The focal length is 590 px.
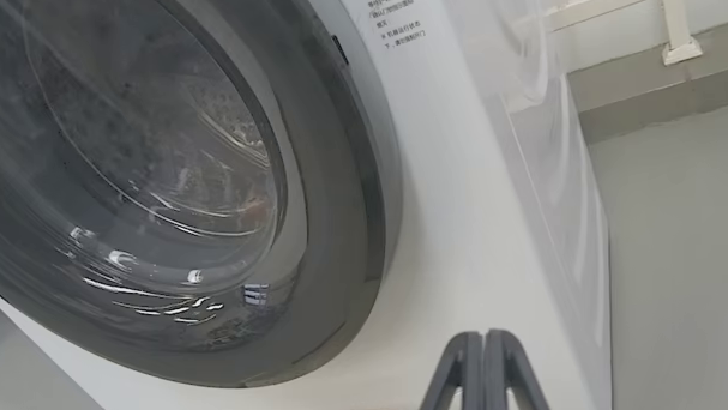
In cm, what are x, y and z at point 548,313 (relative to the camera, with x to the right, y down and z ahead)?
(14.4, 8.5, 44.5)

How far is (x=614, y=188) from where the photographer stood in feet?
2.951

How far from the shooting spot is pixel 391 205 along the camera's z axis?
0.401 metres

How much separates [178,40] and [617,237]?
0.625 meters

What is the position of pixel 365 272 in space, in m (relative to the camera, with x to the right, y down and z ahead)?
(0.002, 0.046, 0.406)

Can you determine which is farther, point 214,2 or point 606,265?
point 606,265

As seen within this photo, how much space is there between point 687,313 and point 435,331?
1.112 ft

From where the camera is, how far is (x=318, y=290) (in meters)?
0.437

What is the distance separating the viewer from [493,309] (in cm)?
45.8

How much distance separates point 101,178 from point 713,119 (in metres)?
0.905

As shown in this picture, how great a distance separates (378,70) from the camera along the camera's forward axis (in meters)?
0.380

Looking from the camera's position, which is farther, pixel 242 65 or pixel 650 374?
pixel 650 374

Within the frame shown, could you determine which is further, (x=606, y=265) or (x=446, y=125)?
(x=606, y=265)

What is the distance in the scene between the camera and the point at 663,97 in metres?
0.961

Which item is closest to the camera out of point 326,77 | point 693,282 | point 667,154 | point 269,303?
point 326,77

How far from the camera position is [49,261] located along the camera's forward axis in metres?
0.546

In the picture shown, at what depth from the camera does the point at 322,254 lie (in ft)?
1.383

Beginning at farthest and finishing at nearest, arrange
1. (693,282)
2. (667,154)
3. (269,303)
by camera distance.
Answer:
1. (667,154)
2. (693,282)
3. (269,303)

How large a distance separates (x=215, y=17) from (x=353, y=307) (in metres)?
0.206

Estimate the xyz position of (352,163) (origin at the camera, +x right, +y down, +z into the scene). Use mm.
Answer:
(-6, -25, 372)

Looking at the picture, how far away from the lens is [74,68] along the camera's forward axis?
491 millimetres

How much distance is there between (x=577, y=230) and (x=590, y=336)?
11.0cm

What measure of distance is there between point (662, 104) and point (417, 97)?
76.3 centimetres
